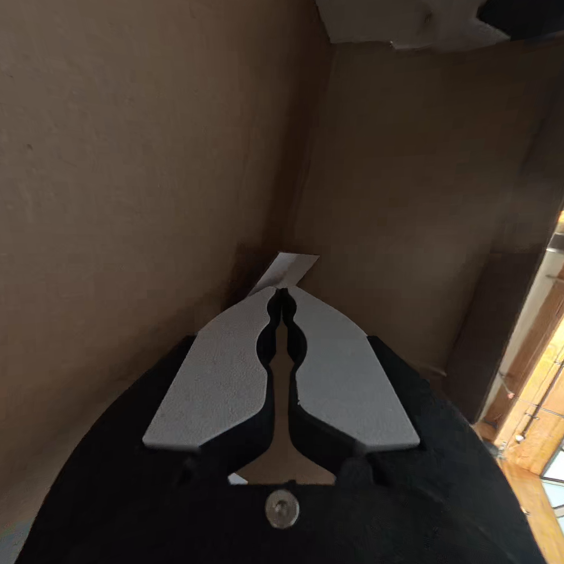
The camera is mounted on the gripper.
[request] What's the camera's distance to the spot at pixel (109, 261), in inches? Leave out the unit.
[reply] 3.4
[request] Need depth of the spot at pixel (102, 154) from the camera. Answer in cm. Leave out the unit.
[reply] 7.8
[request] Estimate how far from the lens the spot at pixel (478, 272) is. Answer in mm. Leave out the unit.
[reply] 129
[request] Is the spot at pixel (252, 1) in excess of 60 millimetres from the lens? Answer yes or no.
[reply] yes
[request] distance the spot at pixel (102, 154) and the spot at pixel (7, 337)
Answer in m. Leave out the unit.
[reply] 0.051
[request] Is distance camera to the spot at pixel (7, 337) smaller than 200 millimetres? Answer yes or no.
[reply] yes
